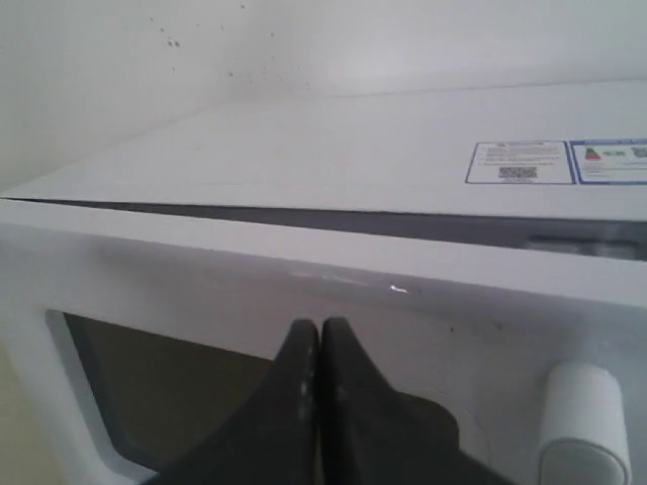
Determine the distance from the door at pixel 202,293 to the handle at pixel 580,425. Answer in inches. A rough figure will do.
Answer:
6 inches.
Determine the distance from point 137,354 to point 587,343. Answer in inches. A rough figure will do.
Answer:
9 inches.
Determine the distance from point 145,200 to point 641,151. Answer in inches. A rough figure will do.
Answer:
10 inches.
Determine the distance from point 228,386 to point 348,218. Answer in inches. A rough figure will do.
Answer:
4 inches.
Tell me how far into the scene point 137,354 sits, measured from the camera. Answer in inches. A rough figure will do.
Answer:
11 inches.
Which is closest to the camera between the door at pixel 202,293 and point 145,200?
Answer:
The door at pixel 202,293.
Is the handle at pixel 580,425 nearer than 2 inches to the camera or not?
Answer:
No.
